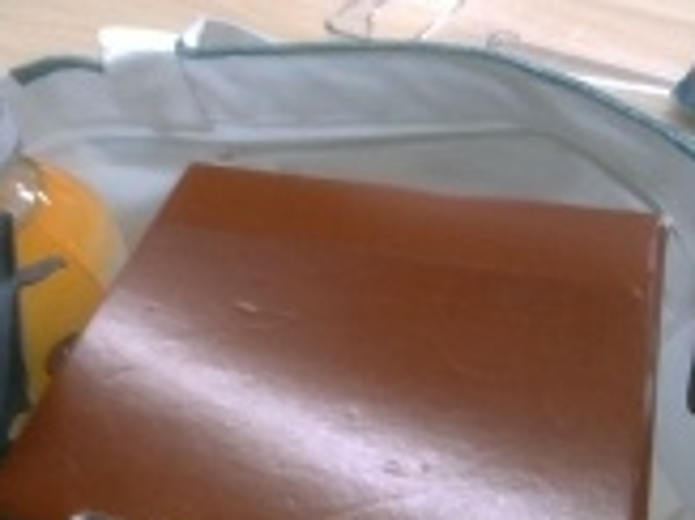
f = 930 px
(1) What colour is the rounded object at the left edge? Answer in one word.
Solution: Orange
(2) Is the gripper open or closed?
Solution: I can't tell, because the gripper's jaws aren't clearly visible in the photo.
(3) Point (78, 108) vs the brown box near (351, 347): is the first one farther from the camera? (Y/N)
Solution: Y
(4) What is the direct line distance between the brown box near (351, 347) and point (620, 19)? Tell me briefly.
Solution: ~0.45 m
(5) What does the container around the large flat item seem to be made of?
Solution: It seems to be made of soft fabric.
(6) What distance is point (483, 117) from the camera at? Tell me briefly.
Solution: That's 0.22 m.
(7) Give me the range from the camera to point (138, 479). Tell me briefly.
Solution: Roughly 0.08 m from the viewpoint.
